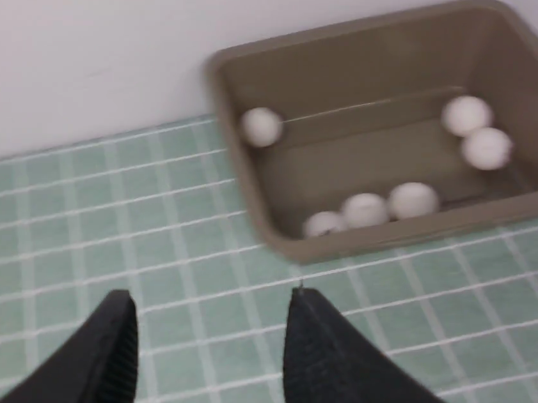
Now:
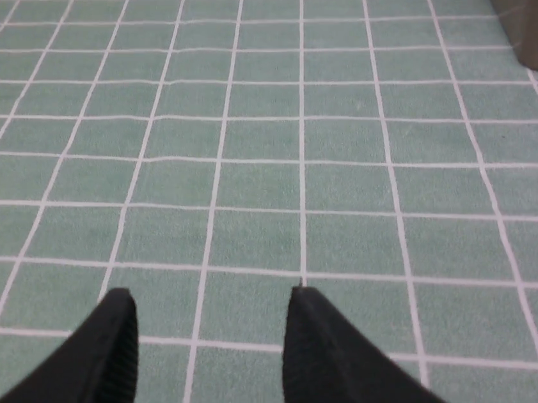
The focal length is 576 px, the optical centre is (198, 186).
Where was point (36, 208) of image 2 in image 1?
out of view
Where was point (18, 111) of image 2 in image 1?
out of view
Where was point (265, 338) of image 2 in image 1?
out of view
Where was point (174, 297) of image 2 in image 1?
out of view
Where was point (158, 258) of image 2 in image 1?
out of view
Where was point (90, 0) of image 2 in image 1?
out of view
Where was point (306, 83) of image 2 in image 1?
hidden
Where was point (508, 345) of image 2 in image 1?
out of view
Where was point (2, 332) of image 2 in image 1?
out of view
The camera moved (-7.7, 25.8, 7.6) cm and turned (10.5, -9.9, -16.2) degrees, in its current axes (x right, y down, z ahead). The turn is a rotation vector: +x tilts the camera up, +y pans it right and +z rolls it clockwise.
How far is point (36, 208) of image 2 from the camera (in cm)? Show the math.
Match in image 1: out of view, so can't triangulate
Depth ≈ 32.5 cm
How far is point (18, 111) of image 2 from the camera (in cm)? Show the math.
Match in image 1: out of view, so can't triangulate
Depth ≈ 39.1 cm
